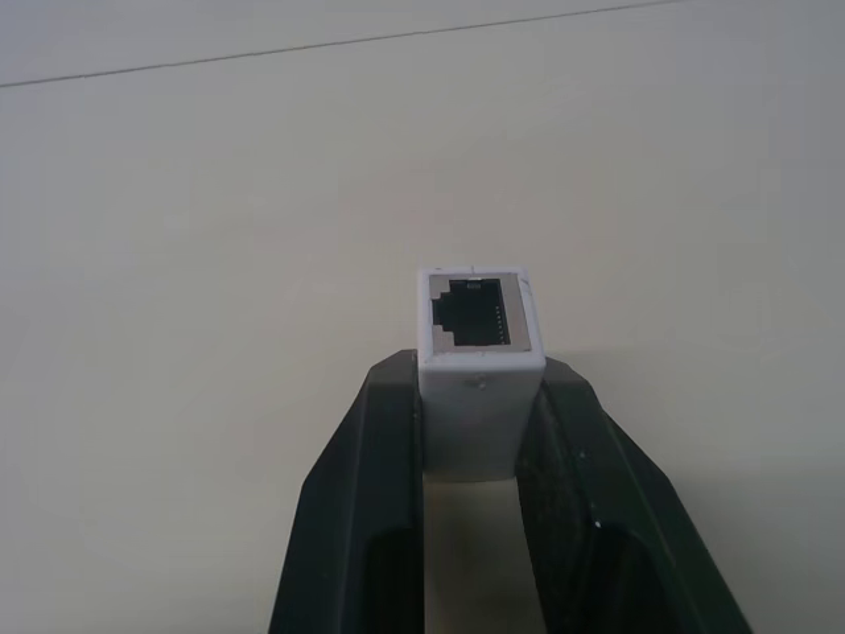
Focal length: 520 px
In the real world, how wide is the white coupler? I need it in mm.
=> 17
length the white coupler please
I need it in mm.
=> 36
